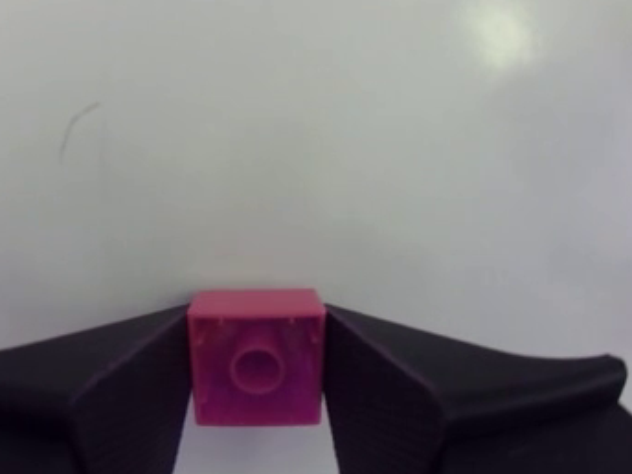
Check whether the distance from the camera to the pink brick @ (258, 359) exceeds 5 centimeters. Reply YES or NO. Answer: YES
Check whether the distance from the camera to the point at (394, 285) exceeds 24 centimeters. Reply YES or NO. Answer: NO
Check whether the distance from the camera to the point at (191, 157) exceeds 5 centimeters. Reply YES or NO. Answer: YES
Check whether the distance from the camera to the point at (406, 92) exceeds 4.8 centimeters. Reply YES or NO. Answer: YES
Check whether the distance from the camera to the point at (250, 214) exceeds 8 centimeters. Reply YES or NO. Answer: YES
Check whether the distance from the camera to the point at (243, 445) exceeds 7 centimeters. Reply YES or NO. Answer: YES
